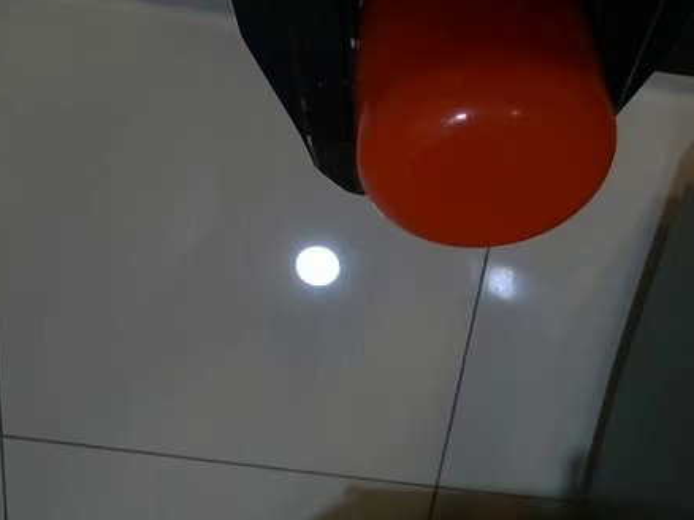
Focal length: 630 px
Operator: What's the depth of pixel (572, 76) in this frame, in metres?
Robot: Approximately 0.061 metres.
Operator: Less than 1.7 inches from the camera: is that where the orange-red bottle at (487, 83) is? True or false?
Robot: false
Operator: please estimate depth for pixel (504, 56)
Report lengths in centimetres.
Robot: Roughly 6.1 centimetres from the viewpoint.
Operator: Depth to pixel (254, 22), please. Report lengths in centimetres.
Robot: Roughly 6.6 centimetres from the viewpoint.
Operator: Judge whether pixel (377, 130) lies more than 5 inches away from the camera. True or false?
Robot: false
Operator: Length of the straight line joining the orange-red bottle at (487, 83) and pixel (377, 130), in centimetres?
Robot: Approximately 1.2 centimetres.
